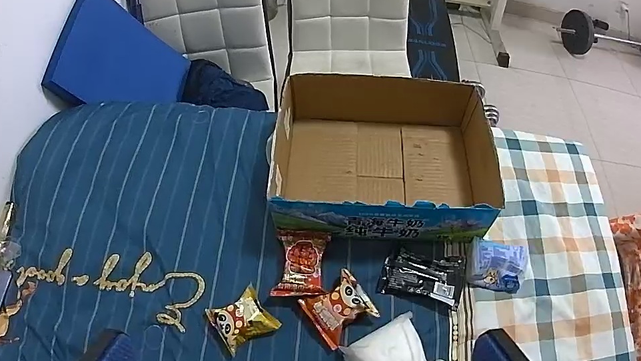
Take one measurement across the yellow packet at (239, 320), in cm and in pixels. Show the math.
Real span: about 6.4 cm
Edges: (218, 333), (263, 308)
Span in pixels = sqrt((263 - 218)^2 + (333 - 308)^2) = 51 px
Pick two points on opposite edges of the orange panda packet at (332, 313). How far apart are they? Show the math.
Real span: about 7.5 cm
Edges: (314, 326), (364, 293)
Span in pixels = sqrt((364 - 314)^2 + (326 - 293)^2) = 60 px
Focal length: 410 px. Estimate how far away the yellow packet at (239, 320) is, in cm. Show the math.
Depth = focal length * real span / span in pixels = 410 * 6.4 / 51 = 51.5 cm
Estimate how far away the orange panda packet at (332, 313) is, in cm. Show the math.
Depth = focal length * real span / span in pixels = 410 * 7.5 / 60 = 51.2 cm
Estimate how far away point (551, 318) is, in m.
0.491
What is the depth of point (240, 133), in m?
0.675
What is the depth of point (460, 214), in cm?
49.2
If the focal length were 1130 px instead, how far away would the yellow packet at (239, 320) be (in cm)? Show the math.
Depth = focal length * real span / span in pixels = 1130 * 6.4 / 51 = 141.8 cm
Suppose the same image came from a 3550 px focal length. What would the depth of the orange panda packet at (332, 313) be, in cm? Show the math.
Depth = focal length * real span / span in pixels = 3550 * 7.5 / 60 = 443.8 cm
